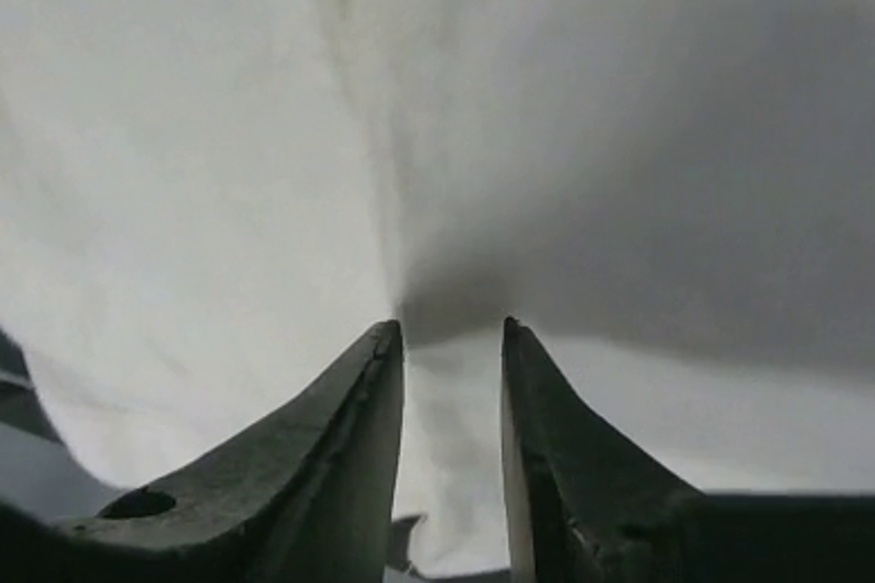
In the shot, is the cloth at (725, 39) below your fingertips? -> No.
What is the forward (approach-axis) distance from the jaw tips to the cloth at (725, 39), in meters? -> About 0.005 m along the axis.
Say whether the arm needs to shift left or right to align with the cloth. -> Right.
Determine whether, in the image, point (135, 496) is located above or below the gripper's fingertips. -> Point (135, 496) appears below the gripper's fingertips in the image.
